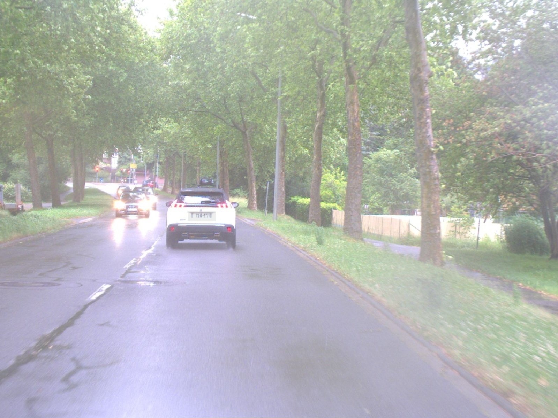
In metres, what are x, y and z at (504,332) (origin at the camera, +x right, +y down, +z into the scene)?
(2.27, 1.24, 12.09)

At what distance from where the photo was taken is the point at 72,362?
10551 millimetres

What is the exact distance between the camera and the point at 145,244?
1141 inches

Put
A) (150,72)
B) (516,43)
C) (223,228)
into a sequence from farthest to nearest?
1. (150,72)
2. (516,43)
3. (223,228)

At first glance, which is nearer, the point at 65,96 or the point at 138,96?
the point at 65,96

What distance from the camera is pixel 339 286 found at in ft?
63.8

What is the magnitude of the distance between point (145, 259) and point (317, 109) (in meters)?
31.8

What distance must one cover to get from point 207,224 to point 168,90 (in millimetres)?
48126

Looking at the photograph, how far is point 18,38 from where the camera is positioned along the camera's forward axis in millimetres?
39155

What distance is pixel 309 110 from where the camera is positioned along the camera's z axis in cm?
6207

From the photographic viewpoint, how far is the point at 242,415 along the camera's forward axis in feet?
27.0

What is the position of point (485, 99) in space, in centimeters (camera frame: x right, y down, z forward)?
(756, -399, 4383)

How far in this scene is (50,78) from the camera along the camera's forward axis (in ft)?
139

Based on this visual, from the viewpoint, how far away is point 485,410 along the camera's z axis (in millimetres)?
8657

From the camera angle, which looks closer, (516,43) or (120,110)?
(516,43)

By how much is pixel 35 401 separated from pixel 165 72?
62899mm

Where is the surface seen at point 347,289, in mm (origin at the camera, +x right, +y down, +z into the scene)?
(1078, 1259, 18738)

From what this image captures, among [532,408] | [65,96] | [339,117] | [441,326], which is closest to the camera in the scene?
[532,408]

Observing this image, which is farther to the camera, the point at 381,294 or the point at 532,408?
the point at 381,294

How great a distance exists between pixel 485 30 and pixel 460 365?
1010 inches

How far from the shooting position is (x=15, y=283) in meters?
18.3

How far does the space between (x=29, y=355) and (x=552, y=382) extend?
4738mm

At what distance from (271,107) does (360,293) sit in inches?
1993
